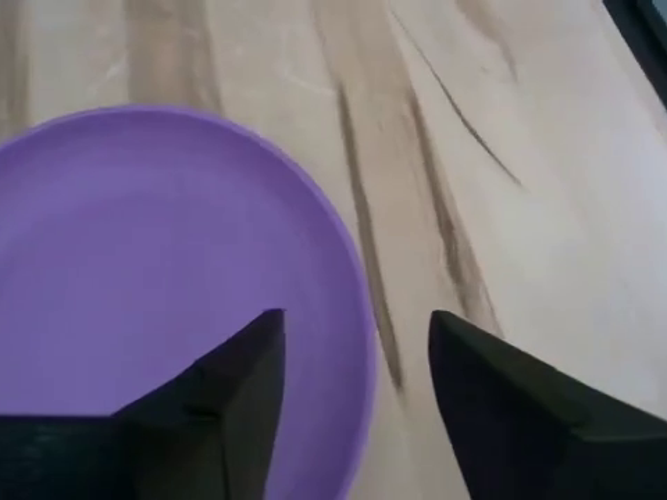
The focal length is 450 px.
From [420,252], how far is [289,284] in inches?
2.10

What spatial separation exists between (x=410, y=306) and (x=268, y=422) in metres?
0.097

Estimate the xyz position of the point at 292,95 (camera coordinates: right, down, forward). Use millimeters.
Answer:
(-19, -72, 208)

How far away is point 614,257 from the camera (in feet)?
0.580

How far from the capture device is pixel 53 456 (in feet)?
0.109

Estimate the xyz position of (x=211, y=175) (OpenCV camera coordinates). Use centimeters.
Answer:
(-5.1, -3.1, 18.5)

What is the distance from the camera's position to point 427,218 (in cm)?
18.5

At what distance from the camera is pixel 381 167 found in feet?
0.635

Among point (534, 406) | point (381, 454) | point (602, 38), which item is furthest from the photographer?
point (602, 38)

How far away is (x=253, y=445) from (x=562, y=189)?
6.46 inches

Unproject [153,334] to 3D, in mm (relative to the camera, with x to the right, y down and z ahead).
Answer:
(-69, 32, 167)

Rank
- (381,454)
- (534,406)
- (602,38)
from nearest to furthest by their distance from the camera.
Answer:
(534,406), (381,454), (602,38)

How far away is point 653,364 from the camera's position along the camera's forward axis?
0.537 feet

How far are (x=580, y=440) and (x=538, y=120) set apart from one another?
0.173 m

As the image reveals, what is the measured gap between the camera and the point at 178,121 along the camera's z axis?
18.3 cm

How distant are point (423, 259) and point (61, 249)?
0.486ft

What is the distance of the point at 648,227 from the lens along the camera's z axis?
180mm

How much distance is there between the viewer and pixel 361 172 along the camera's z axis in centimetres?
19.3

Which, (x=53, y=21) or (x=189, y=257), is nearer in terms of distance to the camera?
(x=189, y=257)

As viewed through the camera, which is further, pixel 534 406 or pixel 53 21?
pixel 53 21

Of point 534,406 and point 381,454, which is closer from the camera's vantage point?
point 534,406

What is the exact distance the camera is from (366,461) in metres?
0.156

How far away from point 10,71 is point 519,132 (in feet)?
0.824
